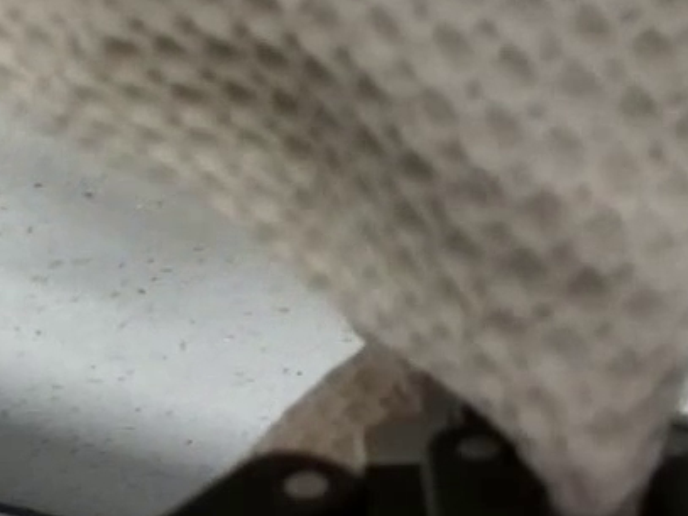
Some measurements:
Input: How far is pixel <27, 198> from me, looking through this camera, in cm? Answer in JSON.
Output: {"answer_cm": 33.5}
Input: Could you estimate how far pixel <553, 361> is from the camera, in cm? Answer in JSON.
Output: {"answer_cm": 12.1}
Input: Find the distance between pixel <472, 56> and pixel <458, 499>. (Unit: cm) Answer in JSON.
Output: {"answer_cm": 4.2}
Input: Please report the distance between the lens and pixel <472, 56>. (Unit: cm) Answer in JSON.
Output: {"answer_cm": 11.7}
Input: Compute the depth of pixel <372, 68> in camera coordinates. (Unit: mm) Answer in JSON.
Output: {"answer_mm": 118}
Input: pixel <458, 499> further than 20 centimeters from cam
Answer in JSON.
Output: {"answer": false}
